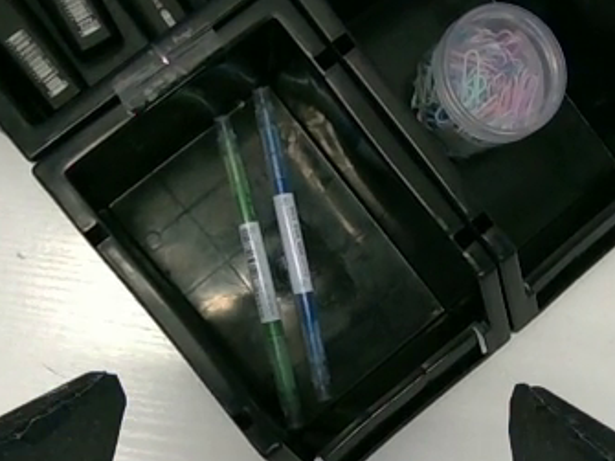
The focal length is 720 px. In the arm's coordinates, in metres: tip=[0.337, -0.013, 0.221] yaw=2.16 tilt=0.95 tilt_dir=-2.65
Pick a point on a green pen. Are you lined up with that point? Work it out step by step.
Green pen: pixel (226, 142)
Going straight down, the gripper lands at: (271, 373)
Offset right in the picture ~ -0.024 m
Offset up in the picture ~ 0.110 m
Picture right, in the arm's axes = (cos(yaw), sin(yaw)) = (cos(2.16), sin(2.16)) = (-0.556, 0.831)
Picture up, in the arm's axes = (-sin(yaw), cos(yaw)) = (-0.831, -0.556)
Move = offset right * picture right + offset up * picture up = -0.024 * (-0.556, 0.831) + 0.110 * (-0.831, -0.556) = (-0.078, -0.081) m
Goal = tip + move = (0.337, -0.013) + (-0.078, -0.081) = (0.259, -0.094) m
Length of the move = sqrt((-0.078)**2 + (-0.081)**2) = 0.112 m
Lined up (within 0.02 m)? 0.112 >= 0.02, so no
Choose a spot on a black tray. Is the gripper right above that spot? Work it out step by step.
Black tray: pixel (557, 197)
Going straight down, the gripper lands at: (271, 373)
Offset right in the picture ~ 0.145 m
Offset up in the picture ~ 0.091 m
Picture right, in the arm's axes = (cos(yaw), sin(yaw)) = (cos(2.16), sin(2.16)) = (-0.556, 0.831)
Picture up, in the arm's axes = (-sin(yaw), cos(yaw)) = (-0.831, -0.556)
Move = offset right * picture right + offset up * picture up = 0.145 * (-0.556, 0.831) + 0.091 * (-0.831, -0.556) = (-0.156, 0.070) m
Goal = tip + move = (0.337, -0.013) + (-0.156, 0.070) = (0.181, 0.057) m
Length of the move = sqrt((-0.156)**2 + 0.070**2) = 0.171 m
Lined up (within 0.02 m)? 0.171 >= 0.02, so no
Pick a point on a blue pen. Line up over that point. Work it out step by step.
Blue pen: pixel (263, 101)
Going straight down, the gripper lands at: (271, 373)
Offset right in the picture ~ -0.006 m
Offset up in the picture ~ 0.131 m
Picture right, in the arm's axes = (cos(yaw), sin(yaw)) = (cos(2.16), sin(2.16)) = (-0.556, 0.831)
Picture up, in the arm's axes = (-sin(yaw), cos(yaw)) = (-0.831, -0.556)
Move = offset right * picture right + offset up * picture up = -0.006 * (-0.556, 0.831) + 0.131 * (-0.831, -0.556) = (-0.106, -0.078) m
Goal = tip + move = (0.337, -0.013) + (-0.106, -0.078) = (0.231, -0.091) m
Length of the move = sqrt((-0.106)**2 + (-0.078)**2) = 0.132 m
Lined up before moving (within 0.02 m)? 0.132 >= 0.02, so no
